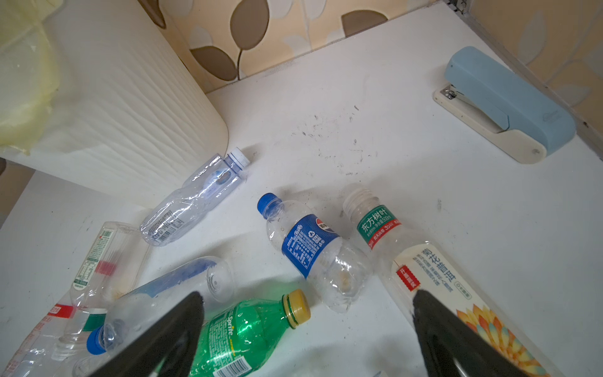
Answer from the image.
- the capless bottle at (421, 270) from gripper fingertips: 5 inches.
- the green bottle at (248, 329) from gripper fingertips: 6 inches.
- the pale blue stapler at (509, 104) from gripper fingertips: 12 inches.
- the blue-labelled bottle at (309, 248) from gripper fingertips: 5 inches.
